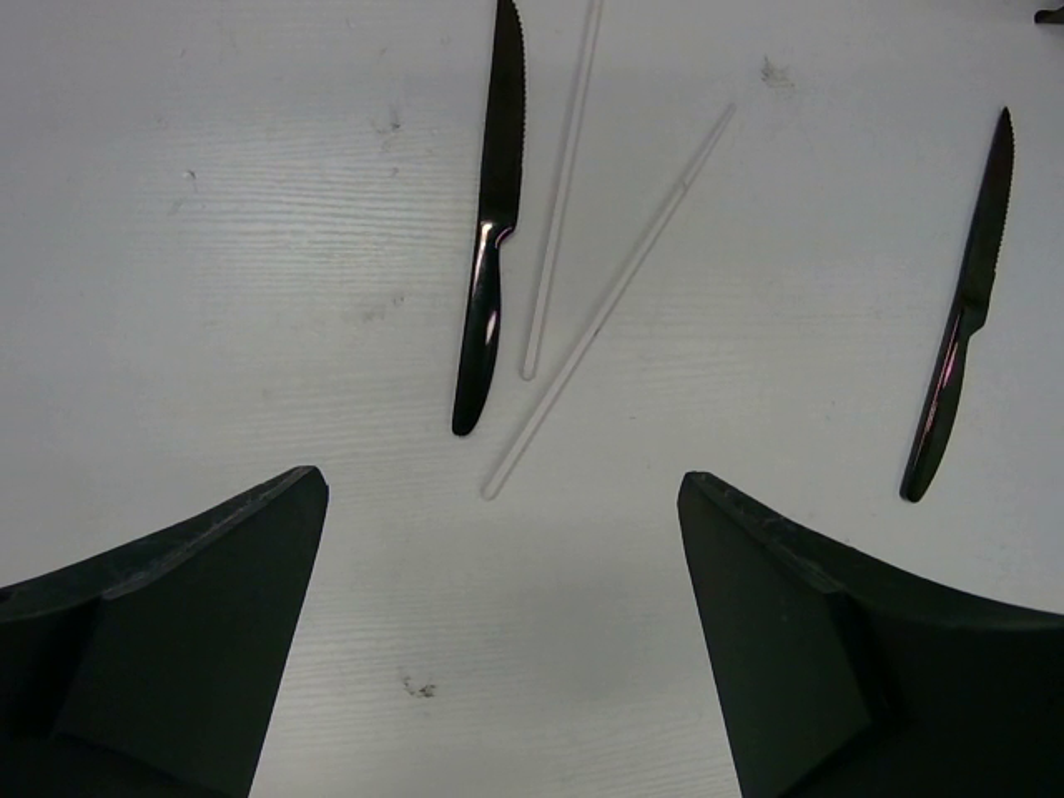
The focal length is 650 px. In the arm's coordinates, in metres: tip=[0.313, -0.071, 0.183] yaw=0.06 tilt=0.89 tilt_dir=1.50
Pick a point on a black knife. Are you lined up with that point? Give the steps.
Black knife: at (970, 308)
Going straight down, the gripper lands at: (460, 443)
Gap right in the image: about 0.271 m
Gap up in the image: about 0.073 m
Image right, in the arm's axes = (cos(yaw), sin(yaw)) = (cos(0.06), sin(0.06)) = (0.998, 0.060)
Image up, in the arm's axes = (-sin(yaw), cos(yaw)) = (-0.060, 0.998)
Move = gap right * image right + gap up * image up = 0.271 * (0.998, 0.060) + 0.073 * (-0.060, 0.998) = (0.266, 0.089) m
Goal = tip + move = (0.313, -0.071) + (0.266, 0.089) = (0.579, 0.018) m
Distance to move = sqrt(0.266^2 + 0.089^2) = 0.280 m
Lined up (within 0.02 m)? 0.280 >= 0.02, so no
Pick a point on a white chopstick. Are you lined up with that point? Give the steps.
White chopstick: at (600, 316)
Going straight down, the gripper lands at: (460, 443)
Gap right in the image: about 0.067 m
Gap up in the image: about 0.062 m
Image right, in the arm's axes = (cos(yaw), sin(yaw)) = (cos(0.06), sin(0.06)) = (0.998, 0.060)
Image up, in the arm's axes = (-sin(yaw), cos(yaw)) = (-0.060, 0.998)
Move = gap right * image right + gap up * image up = 0.067 * (0.998, 0.060) + 0.062 * (-0.060, 0.998) = (0.063, 0.066) m
Goal = tip + move = (0.313, -0.071) + (0.063, 0.066) = (0.376, -0.005) m
Distance to move = sqrt(0.063^2 + 0.066^2) = 0.091 m
Lined up (within 0.02 m)? 0.091 >= 0.02, so no
